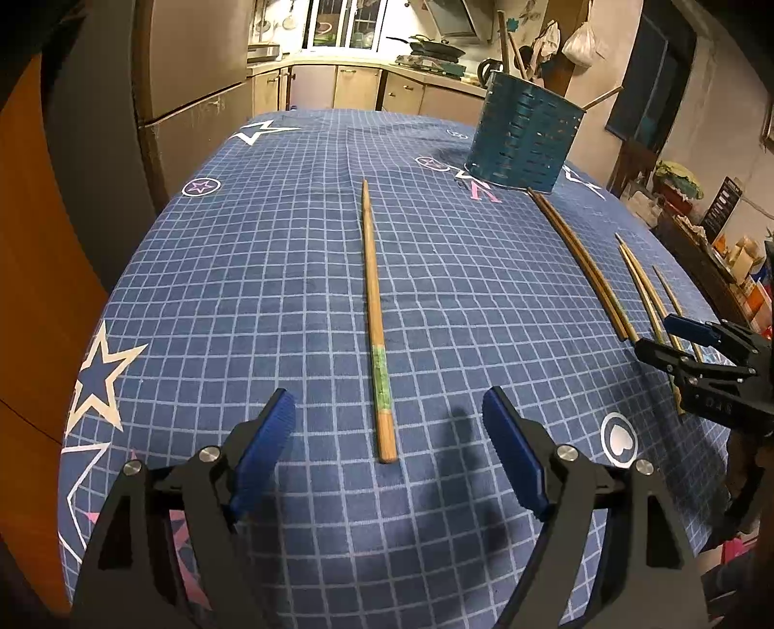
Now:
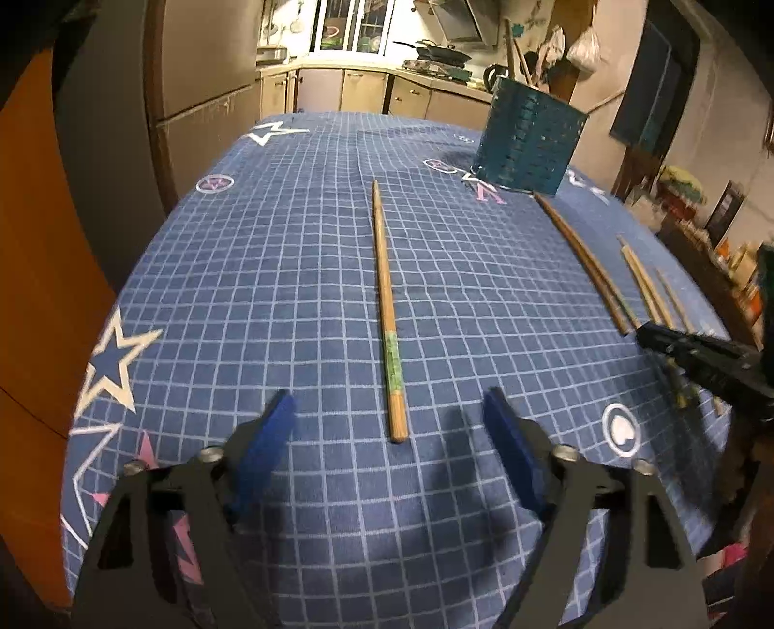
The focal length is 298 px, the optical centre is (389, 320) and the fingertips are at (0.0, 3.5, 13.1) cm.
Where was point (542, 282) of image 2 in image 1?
[538, 285]
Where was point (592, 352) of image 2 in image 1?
[590, 359]
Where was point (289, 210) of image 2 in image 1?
[275, 213]
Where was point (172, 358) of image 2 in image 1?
[156, 375]
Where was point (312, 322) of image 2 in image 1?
[297, 335]
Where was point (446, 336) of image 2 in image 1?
[437, 347]
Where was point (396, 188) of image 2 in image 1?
[386, 189]
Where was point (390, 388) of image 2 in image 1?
[378, 406]
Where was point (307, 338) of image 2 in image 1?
[292, 353]
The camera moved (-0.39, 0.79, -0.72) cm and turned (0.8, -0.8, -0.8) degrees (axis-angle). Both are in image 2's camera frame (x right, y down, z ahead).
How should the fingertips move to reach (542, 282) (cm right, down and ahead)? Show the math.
Match in image 1: (538, 285)
Lens distortion: too large to triangulate
Depth by eye ≈ 20.6 cm
Right of the camera ≈ 11.7 cm
Down from the camera ≈ -2.9 cm
From the fingertips = (right, down, depth) - fingertips = (11.7, -2.9, 20.6) - (0.0, 3.5, 13.1) = (11.7, -6.4, 7.5) cm
If I closed now, would that point be between the fingertips? no
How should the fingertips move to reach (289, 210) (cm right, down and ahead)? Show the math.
Match in image 1: (275, 213)
Lens distortion: too large to triangulate
Depth by eye ≈ 21.6 cm
Right of the camera ≈ -8.0 cm
Down from the camera ≈ -8.8 cm
From the fingertips = (right, down, depth) - fingertips = (-8.0, -8.8, 21.6) - (0.0, 3.5, 13.1) = (-8.0, -12.3, 8.5) cm
If I closed now, would that point be between the fingertips? no
